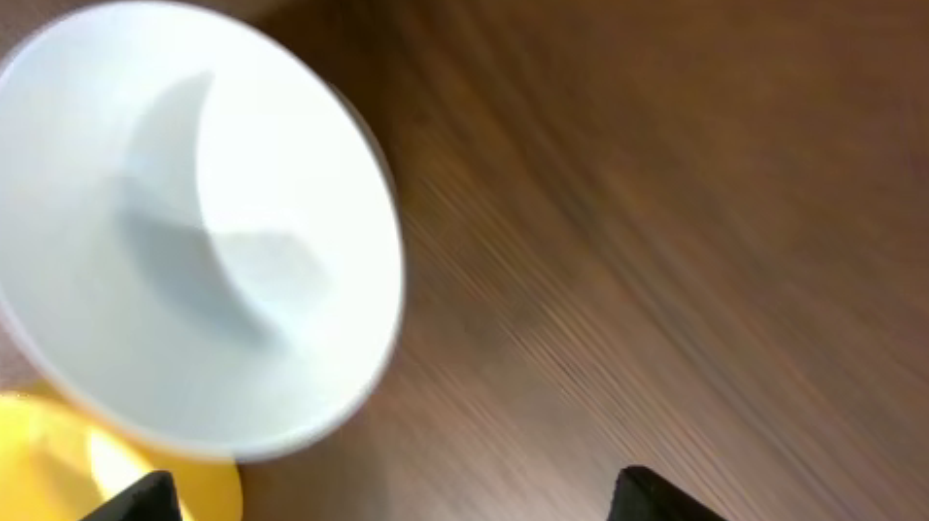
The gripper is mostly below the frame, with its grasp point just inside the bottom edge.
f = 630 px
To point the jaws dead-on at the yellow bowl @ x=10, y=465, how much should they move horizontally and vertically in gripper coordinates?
Move 161 millimeters to the left and 110 millimeters down.
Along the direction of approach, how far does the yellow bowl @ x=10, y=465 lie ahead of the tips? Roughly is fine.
Roughly 126 millimeters ahead of the tips.
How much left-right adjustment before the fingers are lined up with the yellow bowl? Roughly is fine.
161 millimeters to the left.
